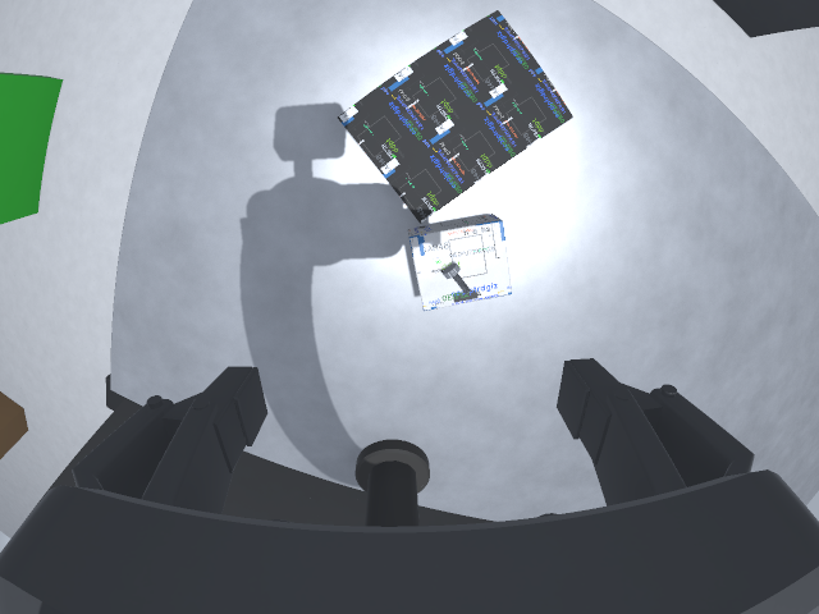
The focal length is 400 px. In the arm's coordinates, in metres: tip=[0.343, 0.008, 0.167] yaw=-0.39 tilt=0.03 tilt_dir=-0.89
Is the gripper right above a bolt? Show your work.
Bolt: pixel (453, 274)
Where the gripper would land: (401, 229)
Error right in the image ~ 0.041 m
Error up in the image ~ -0.027 m
Image right, in the arm's axes = (cos(yaw), sin(yaw)) = (cos(-0.39), sin(-0.39)) = (0.925, -0.380)
Image up, in the arm's axes = (-sin(yaw), cos(yaw)) = (0.380, 0.925)
Move = error right * image right + error up * image up = 0.041 * (0.925, -0.380) + (-0.027) * (0.380, 0.925) = (0.028, -0.041) m
Target = tip + move = (0.343, 0.008) + (0.028, -0.041) = (0.371, -0.033) m
Distance to move = sqrt(0.028**2 + (-0.041)**2) = 0.050 m
Lined up (within 0.02 m)? 0.050 >= 0.02, so no
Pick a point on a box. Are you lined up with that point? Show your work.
Box: pixel (466, 251)
Where the gripper would land: (401, 229)
Error right in the image ~ 0.053 m
Error up in the image ~ -0.012 m
Image right, in the arm's axes = (cos(yaw), sin(yaw)) = (cos(-0.39), sin(-0.39)) = (0.925, -0.380)
Image up, in the arm's axes = (-sin(yaw), cos(yaw)) = (0.380, 0.925)
Move = error right * image right + error up * image up = 0.053 * (0.925, -0.380) + (-0.012) * (0.380, 0.925) = (0.044, -0.031) m
Target = tip + move = (0.343, 0.008) + (0.044, -0.031) = (0.387, -0.023) m
Distance to move = sqrt(0.044**2 + (-0.031)**2) = 0.054 m
Lined up (within 0.02 m)? 0.054 >= 0.02, so no
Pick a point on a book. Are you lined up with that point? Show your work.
Book: pixel (456, 115)
Where the gripper would land: (401, 229)
Error right in the image ~ 0.049 m
Error up in the image ~ 0.104 m
Image right, in the arm's axes = (cos(yaw), sin(yaw)) = (cos(-0.39), sin(-0.39)) = (0.925, -0.380)
Image up, in the arm's axes = (-sin(yaw), cos(yaw)) = (0.380, 0.925)
Move = error right * image right + error up * image up = 0.049 * (0.925, -0.380) + 0.104 * (0.380, 0.925) = (0.085, 0.078) m
Target = tip + move = (0.343, 0.008) + (0.085, 0.078) = (0.428, 0.086) m
Distance to move = sqrt(0.085**2 + 0.078**2) = 0.115 m
Lined up (within 0.02 m)? 0.115 >= 0.02, so no
